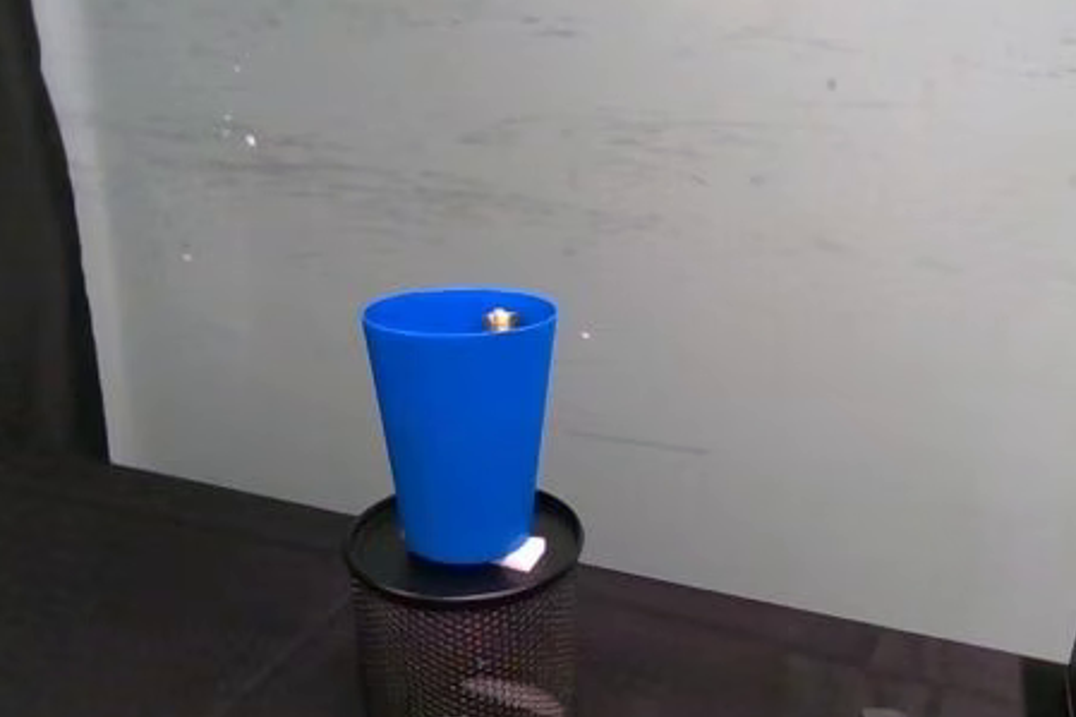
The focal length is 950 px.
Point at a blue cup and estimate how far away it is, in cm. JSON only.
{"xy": [461, 387], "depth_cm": 28.0}
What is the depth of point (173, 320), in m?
0.934
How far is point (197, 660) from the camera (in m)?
0.424
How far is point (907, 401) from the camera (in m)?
0.726
